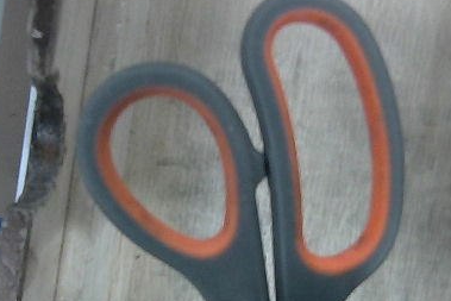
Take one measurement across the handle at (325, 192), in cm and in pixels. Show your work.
Physical size ≈ 3.4 cm
Edges: (272, 200), (401, 183)
Size in the image = √((401 − 272)² + (200 − 183)²) = 130 px
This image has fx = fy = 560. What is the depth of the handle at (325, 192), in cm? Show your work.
Distance = focal length × physical size ÷ size in the image = 560 × 3.4 ÷ 130 = 14.6 cm
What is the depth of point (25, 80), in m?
0.334
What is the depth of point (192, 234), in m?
0.243
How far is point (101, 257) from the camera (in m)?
0.231
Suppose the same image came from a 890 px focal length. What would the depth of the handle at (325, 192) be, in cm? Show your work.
Distance = focal length × physical size ÷ size in the image = 890 × 3.4 ÷ 130 = 23.3 cm
